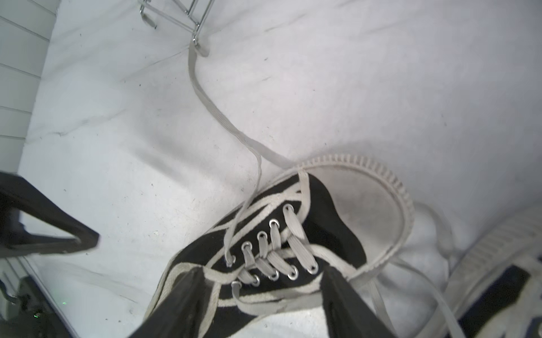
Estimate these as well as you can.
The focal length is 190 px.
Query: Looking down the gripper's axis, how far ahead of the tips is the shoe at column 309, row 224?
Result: 0.043 meters
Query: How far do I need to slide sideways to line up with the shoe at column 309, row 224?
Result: right: 0.032 meters
